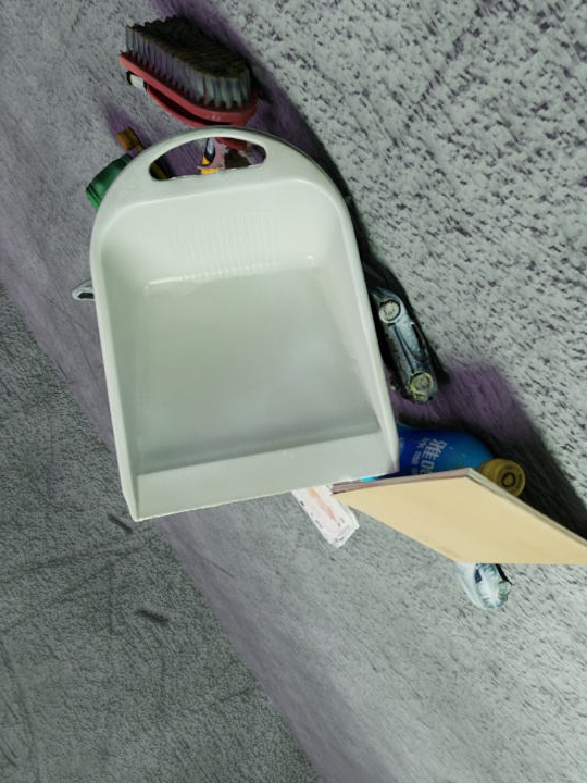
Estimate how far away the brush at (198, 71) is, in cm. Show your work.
Opposite edges: (125, 28), (253, 116)
Actual span parallel to the image plane ≈ 12.9 cm
Span in the image = √((253 − 125)² + (116 − 28)²) = 155 px
Focal length ≈ 1000 px
Distance = focal length × actual span ÷ span in the image = 1000 × 12.9 ÷ 155 = 83.2 cm
